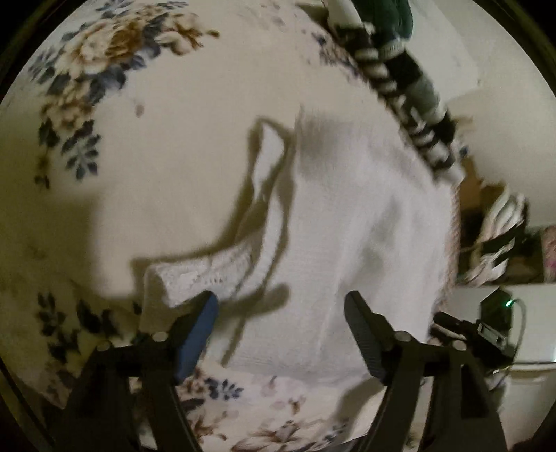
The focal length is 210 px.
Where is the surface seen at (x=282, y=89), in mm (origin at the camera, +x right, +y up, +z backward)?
(6, 196, -237)

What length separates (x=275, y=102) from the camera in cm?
23.0

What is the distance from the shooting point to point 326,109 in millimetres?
278

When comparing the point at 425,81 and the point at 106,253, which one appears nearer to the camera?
the point at 106,253

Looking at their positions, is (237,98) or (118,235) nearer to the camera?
(118,235)

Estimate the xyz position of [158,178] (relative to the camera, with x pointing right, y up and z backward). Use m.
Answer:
(-0.109, 0.052, -0.167)

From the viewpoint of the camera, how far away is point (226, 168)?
0.202 meters

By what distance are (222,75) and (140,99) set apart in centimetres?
10.0

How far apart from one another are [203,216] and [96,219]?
0.104 meters

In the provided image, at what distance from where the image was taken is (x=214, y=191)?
7.76 inches

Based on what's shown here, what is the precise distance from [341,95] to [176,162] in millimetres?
299

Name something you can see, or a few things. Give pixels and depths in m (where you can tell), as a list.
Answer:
- floral blanket [156,146]: 0.164 m
- white knitted garment [347,216]

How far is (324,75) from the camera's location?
284 millimetres

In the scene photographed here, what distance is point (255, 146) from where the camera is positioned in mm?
217

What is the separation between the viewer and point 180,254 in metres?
0.177

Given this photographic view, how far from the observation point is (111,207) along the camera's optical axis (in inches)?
5.57

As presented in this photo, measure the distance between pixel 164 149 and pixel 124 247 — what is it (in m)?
0.097
